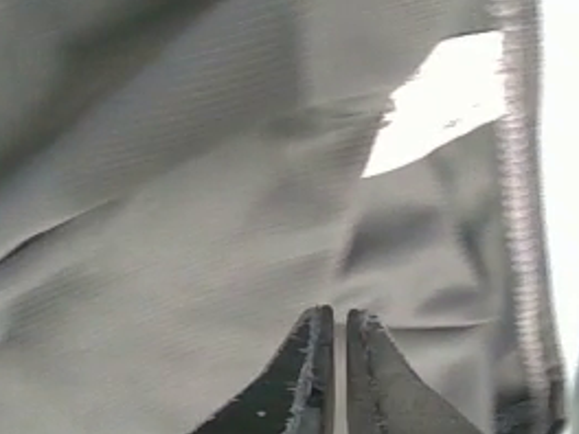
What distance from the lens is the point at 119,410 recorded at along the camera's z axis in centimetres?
19.3

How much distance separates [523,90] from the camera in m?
0.18

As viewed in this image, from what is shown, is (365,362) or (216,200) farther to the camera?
(216,200)

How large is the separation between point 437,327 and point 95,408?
0.259 feet

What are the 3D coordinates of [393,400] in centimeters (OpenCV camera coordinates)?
(1.2, 2.2, 10.1)

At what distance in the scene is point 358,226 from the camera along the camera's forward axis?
18.2 cm

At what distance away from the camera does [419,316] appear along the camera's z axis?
19.3cm

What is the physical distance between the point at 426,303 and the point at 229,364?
0.05 m

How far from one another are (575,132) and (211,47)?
9.6 cm

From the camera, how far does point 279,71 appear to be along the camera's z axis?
0.13 meters

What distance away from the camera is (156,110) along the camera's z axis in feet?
0.43

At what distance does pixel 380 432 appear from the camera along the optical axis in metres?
0.09

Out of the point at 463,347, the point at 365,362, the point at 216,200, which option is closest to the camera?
the point at 365,362

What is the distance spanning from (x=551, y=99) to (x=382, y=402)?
104 millimetres

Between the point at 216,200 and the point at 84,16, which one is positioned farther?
the point at 216,200

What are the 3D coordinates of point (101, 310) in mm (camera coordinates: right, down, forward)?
(-39, 20, 184)

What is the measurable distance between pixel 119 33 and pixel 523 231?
105 millimetres

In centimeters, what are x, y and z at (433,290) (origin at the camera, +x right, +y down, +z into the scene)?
(3.2, 1.6, 19.1)

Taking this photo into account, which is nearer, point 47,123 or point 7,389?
point 47,123

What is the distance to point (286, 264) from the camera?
18.2 centimetres

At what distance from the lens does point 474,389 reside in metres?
0.20

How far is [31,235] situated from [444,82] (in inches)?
3.32

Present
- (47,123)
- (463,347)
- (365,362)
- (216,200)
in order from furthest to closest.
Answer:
(463,347)
(216,200)
(47,123)
(365,362)
